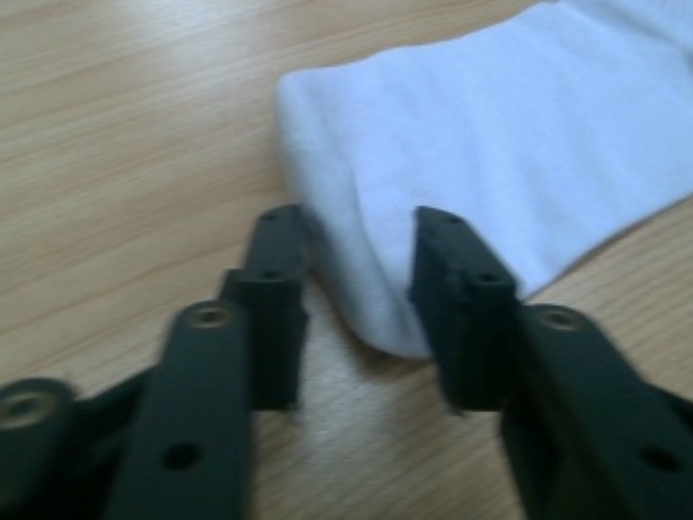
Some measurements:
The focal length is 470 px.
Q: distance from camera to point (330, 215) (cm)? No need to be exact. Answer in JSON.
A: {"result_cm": 10}
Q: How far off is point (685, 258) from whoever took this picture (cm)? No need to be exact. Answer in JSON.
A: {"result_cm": 13}
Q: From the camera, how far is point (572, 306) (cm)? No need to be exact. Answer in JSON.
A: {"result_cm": 12}
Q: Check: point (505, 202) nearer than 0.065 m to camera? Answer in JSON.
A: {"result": false}
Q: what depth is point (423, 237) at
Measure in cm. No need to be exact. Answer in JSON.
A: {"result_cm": 9}
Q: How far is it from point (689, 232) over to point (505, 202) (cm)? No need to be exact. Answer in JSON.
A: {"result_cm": 5}
